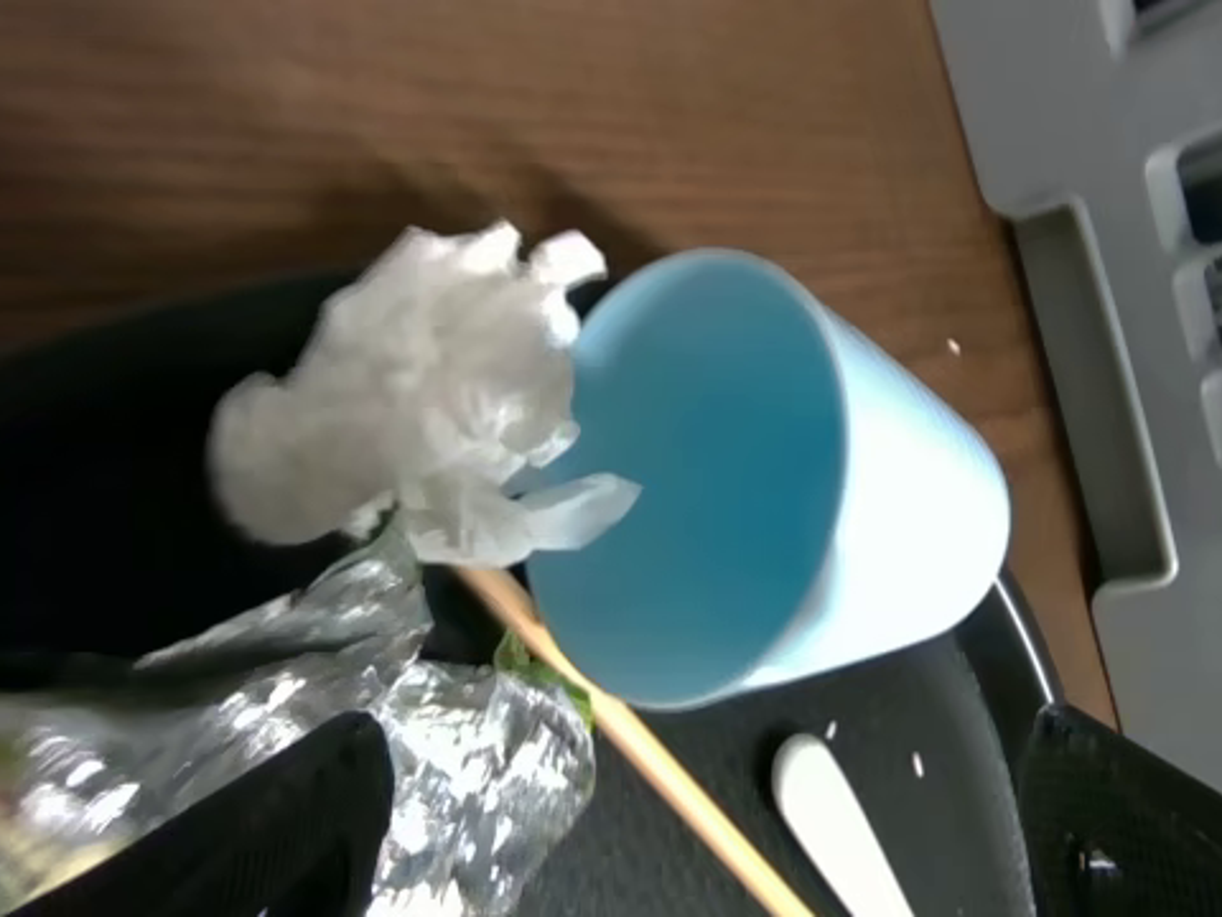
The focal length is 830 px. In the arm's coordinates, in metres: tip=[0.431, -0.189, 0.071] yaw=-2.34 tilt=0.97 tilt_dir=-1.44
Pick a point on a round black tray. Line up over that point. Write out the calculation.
Round black tray: pixel (64, 459)
Going straight down, the gripper lands at: (491, 726)
Error right in the image ≈ -0.059 m
Error up in the image ≈ 0.038 m
Image right, in the arm's axes = (cos(yaw), sin(yaw)) = (cos(-2.34), sin(-2.34)) = (-0.696, -0.718)
Image up, in the arm's axes = (-sin(yaw), cos(yaw)) = (0.718, -0.696)
Move = error right × image right + error up × image up = -0.059 × (-0.696, -0.718) + 0.038 × (0.718, -0.696) = (0.068, 0.016) m
New position = tip + move = (0.431, -0.189) + (0.068, 0.016) = (0.499, -0.173) m
Length of the move = √(0.068² + 0.016²) = 0.070 m
Already lined up (within 0.02 m)? 0.070 ≥ 0.02, so no
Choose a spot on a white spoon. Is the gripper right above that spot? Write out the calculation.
White spoon: pixel (843, 816)
Going straight down, the gripper lands at: (491, 726)
Error right in the image ≈ 0.109 m
Error up in the image ≈ -0.027 m
Image right, in the arm's axes = (cos(yaw), sin(yaw)) = (cos(-2.34), sin(-2.34)) = (-0.696, -0.718)
Image up, in the arm's axes = (-sin(yaw), cos(yaw)) = (0.718, -0.696)
Move = error right × image right + error up × image up = 0.109 × (-0.696, -0.718) + (-0.027) × (0.718, -0.696) = (-0.095, -0.059) m
New position = tip + move = (0.431, -0.189) + (-0.095, -0.059) = (0.336, -0.248) m
Length of the move = √((-0.095)² + (-0.059)²) = 0.112 m
Lined up (within 0.02 m)? 0.112 ≥ 0.02, so no
